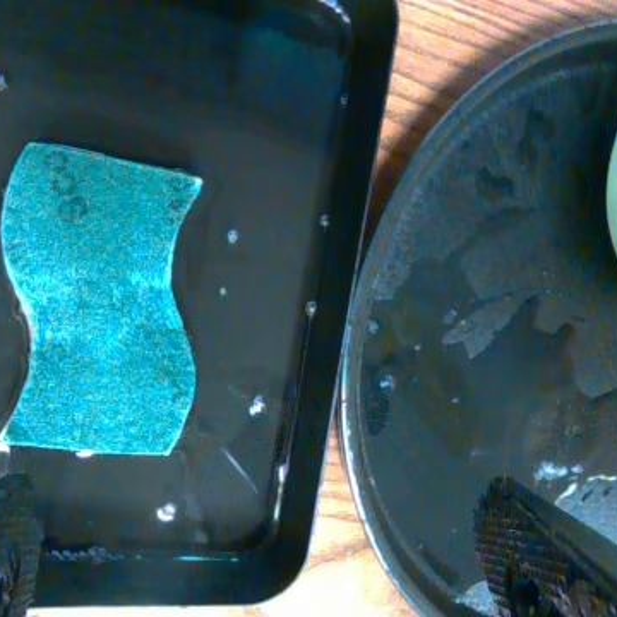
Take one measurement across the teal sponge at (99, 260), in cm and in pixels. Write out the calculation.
True size ≈ 12.8 cm
Opposite edges: (94, 452), (102, 154)
Size in the image = √((102 - 94)² + (452 - 154)²) = 298 px
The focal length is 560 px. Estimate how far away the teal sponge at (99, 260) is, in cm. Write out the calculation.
Distance from the camera = focal length × true size / size in the image = 560 × 12.8 / 298 = 24.1 cm
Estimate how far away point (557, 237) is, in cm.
29.6
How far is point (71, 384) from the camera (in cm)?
23.8
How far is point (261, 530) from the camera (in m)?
0.270
